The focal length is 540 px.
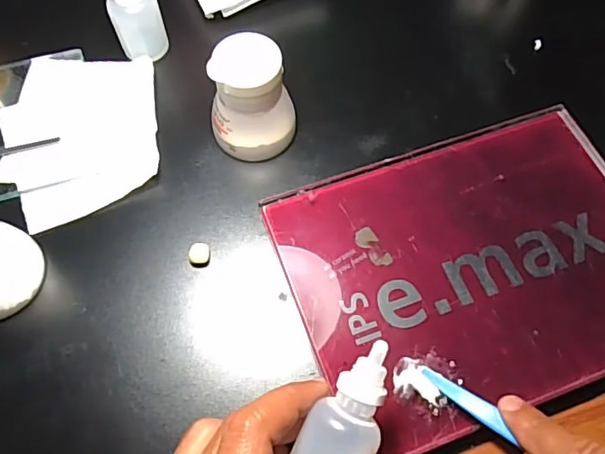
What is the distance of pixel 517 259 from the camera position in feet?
0.964

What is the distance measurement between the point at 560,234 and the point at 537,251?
0.017 meters

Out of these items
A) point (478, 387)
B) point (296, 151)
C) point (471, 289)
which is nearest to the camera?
point (478, 387)

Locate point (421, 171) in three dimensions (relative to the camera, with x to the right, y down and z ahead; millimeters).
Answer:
(70, -33, 312)

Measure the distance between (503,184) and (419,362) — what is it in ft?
0.384

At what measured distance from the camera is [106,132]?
328 millimetres

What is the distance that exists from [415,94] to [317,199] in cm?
10.5

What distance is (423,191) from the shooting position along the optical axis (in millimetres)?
307

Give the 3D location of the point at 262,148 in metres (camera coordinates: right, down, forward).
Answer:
(-0.023, -0.046, 0.312)

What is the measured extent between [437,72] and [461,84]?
18 millimetres

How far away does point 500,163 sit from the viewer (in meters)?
0.316

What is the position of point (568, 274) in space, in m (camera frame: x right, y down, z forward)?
(0.142, 0.025, 0.290)

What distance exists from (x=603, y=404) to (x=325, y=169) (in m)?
0.186

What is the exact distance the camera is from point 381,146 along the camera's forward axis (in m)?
0.329

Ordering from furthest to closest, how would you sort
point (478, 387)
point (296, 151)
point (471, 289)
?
1. point (296, 151)
2. point (471, 289)
3. point (478, 387)

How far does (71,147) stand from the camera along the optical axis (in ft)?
1.064

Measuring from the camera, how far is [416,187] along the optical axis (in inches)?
12.13

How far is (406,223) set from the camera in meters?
0.299

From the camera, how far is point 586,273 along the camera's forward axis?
0.290 m

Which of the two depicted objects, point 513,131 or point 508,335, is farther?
point 513,131

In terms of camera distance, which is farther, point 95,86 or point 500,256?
point 95,86

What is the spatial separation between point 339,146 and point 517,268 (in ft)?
0.404

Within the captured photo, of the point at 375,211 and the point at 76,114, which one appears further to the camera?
the point at 76,114
